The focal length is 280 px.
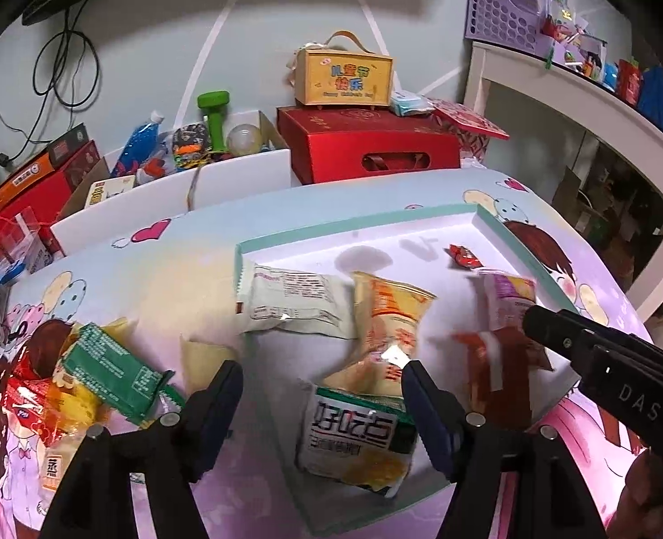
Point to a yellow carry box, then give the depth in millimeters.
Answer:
(344,79), 494 millimeters

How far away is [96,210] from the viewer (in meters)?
0.287

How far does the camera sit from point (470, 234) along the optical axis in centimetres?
31.1

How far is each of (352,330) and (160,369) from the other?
6.16 inches

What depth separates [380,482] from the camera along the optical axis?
0.113 metres

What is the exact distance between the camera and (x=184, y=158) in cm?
47.7

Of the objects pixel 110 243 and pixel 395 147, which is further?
pixel 395 147

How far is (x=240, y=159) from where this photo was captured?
0.347 m

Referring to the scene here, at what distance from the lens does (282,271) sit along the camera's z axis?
0.218 meters

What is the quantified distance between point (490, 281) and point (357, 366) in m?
0.153

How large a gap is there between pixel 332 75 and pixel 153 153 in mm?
414

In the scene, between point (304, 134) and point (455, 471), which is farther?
point (304, 134)

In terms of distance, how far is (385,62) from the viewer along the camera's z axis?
18.81 inches

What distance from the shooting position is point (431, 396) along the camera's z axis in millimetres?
84

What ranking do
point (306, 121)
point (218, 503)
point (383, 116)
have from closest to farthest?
point (218, 503) → point (306, 121) → point (383, 116)

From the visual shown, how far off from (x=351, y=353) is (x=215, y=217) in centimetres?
23.2

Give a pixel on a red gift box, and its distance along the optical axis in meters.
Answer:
(366, 142), 0.440 meters

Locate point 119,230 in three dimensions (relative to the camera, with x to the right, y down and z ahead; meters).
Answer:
(-0.313, -0.066, 0.321)

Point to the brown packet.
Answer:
(501, 371)

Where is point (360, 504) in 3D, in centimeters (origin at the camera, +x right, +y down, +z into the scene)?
(2.0, 14.0, 12.1)

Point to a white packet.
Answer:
(295, 299)

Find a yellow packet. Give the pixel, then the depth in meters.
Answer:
(389, 317), 0.169 meters
